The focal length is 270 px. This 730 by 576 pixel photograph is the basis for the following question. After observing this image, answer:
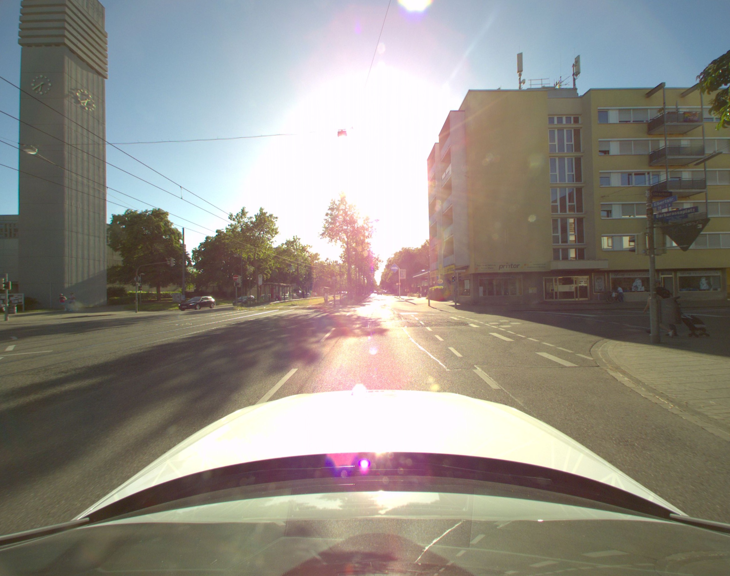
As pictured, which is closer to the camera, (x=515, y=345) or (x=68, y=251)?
(x=515, y=345)

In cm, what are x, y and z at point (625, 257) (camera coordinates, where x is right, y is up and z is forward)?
(2411, 272, 2574)

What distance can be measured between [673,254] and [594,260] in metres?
8.55

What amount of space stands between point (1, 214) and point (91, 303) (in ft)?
101

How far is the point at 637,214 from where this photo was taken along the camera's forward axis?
2612cm

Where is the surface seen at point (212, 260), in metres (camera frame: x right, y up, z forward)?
(-30.48, 4.89, 52.94)

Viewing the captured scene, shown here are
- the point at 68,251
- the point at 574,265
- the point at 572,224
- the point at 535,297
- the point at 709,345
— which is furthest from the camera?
the point at 68,251

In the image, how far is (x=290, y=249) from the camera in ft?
158

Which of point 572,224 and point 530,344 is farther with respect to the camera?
point 572,224

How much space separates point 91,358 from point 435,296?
3360cm

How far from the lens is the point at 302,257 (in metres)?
51.2

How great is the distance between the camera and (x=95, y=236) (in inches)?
1377

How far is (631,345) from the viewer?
6813 mm

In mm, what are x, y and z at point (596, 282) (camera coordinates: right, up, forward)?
(22285, 376, 26936)

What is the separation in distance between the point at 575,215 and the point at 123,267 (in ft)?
215

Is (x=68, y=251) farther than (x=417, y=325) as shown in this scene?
Yes

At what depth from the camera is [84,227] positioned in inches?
1323

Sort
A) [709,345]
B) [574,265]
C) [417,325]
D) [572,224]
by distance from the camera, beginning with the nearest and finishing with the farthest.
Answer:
[709,345], [417,325], [574,265], [572,224]

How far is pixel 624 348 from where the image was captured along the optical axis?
655cm

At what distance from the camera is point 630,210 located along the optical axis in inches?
1023

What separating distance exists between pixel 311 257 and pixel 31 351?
53.9 metres

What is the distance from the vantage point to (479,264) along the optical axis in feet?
83.4

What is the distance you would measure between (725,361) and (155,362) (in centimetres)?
1102
